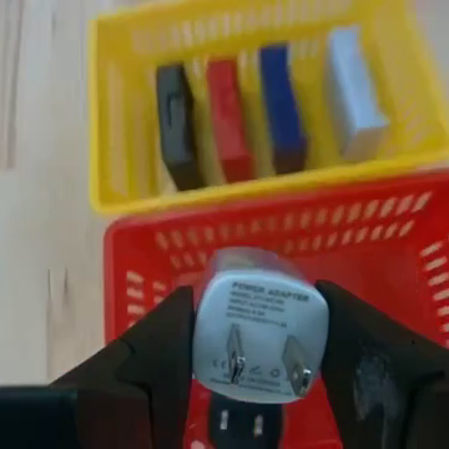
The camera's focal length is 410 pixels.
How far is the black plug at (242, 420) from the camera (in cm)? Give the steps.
True span: about 2.8 cm
Edges: (208, 420), (282, 420)
Apparent span = 282 - 208 = 74 px
Depth = focal length * true span / apparent span = 410 * 2.8 / 74 = 15.5 cm
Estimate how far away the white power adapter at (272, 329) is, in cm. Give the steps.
True span: about 2.9 cm
Edges: (198, 314), (326, 340)
Apparent span = sqrt((326 - 198)^2 + (340 - 314)^2) = 131 px
Depth = focal length * true span / apparent span = 410 * 2.9 / 131 = 9.1 cm
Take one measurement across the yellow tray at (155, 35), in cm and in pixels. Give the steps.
True span: about 15.3 cm
Edges: (90, 115), (435, 70)
Apparent span = sqrt((435 - 90)^2 + (115 - 70)^2) = 348 px
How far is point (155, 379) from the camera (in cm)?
6.2
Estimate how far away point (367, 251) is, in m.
0.20
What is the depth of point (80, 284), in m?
0.22
